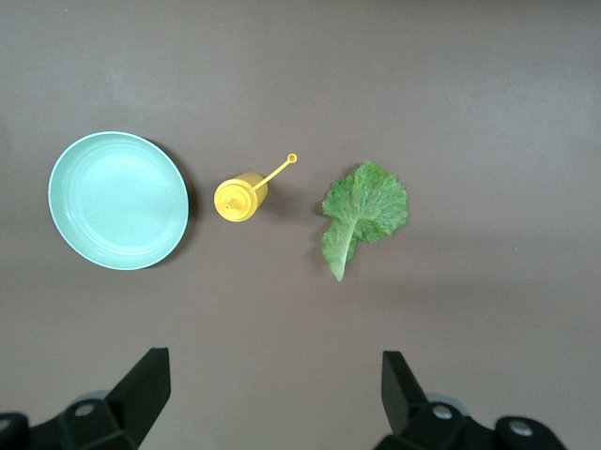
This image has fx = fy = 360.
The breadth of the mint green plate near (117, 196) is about 19.7 centimetres.
